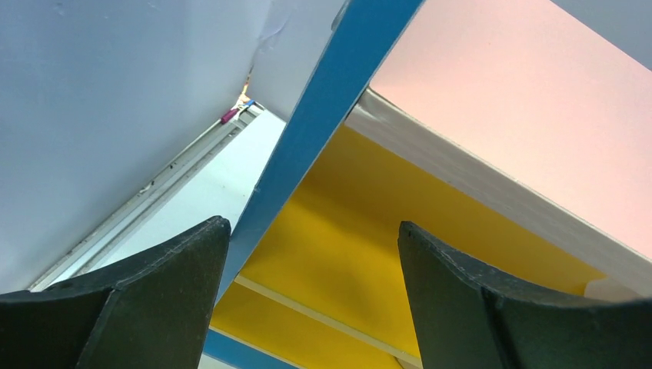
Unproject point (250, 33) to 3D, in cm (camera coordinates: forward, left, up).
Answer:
(48.2, 10.8, 22.6)

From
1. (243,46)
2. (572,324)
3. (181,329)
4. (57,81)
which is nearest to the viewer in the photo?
(572,324)

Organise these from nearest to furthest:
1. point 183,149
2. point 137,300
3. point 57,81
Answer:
point 137,300 → point 57,81 → point 183,149

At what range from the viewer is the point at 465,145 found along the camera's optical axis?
0.374ft

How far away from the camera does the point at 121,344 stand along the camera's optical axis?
72 mm

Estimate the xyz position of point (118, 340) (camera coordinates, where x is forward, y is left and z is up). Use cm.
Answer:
(7.1, 4.4, -3.3)

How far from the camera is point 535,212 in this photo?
12.5cm

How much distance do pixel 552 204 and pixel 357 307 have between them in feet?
0.366

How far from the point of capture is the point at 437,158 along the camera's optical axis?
0.117 m

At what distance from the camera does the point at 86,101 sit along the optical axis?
27.6cm

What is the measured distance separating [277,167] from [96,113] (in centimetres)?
26.3

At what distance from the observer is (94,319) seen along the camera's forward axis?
0.208 ft

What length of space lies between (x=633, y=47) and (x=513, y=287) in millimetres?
430

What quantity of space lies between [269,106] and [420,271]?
0.569 meters

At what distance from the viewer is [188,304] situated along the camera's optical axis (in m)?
0.106

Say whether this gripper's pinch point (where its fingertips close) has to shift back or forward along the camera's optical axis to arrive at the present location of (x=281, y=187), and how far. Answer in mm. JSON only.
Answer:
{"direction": "back", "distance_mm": 23}

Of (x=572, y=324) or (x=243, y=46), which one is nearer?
(x=572, y=324)

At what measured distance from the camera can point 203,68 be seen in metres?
0.423

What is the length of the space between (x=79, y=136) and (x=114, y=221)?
0.179 metres

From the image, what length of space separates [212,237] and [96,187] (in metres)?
0.325

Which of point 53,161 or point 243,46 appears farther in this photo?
point 243,46

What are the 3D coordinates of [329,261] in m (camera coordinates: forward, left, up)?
(0.200, -0.003, -0.044)

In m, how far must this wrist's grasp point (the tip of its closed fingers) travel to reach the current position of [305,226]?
0.061

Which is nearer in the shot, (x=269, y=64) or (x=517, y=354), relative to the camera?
(x=517, y=354)

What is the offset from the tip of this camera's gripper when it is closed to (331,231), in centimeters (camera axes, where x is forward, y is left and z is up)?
(6.8, -1.0, -1.1)

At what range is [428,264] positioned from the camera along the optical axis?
10.7 centimetres

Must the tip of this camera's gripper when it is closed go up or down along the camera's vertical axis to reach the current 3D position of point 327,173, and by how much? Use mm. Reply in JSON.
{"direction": "up", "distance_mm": 27}
